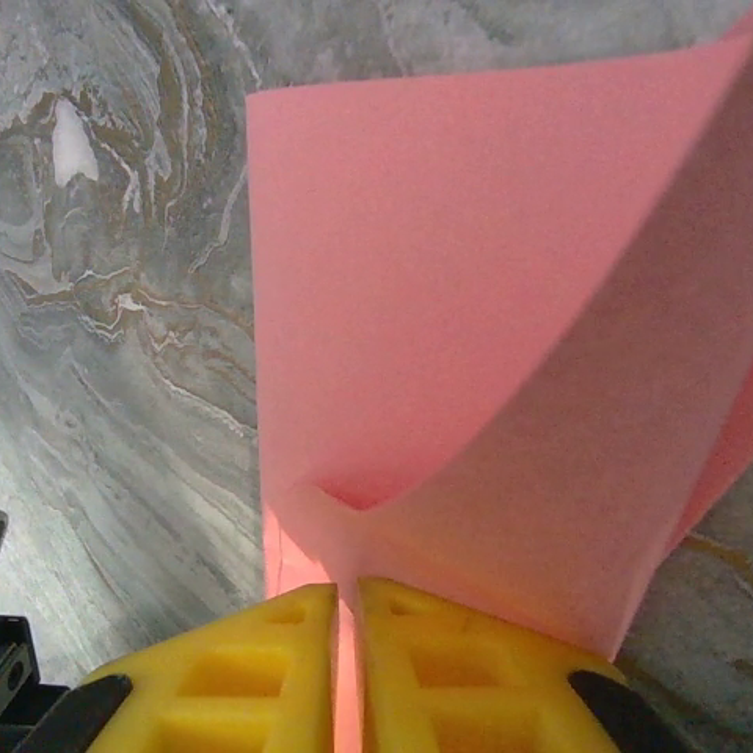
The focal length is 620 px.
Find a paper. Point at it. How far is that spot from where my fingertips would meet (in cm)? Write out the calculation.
Where the fingertips would meet: pixel (352, 609), depth ≈ 9.3 cm
Paper: pixel (523, 273), depth ≈ 6.5 cm
Ahead = object depth - fingertip depth = 6.5 - 9.3 = -2.8 cm
Right of the fingertips ≈ 1.8 cm
Down from the fingertips ≈ -4.6 cm
Total distance = √(ahead² + right² + down²) = √((-2.8)² + 1.8² + (-4.6)²) = 5.7 cm
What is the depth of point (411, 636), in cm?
7.2
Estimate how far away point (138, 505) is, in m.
0.146
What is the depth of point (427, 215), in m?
0.071
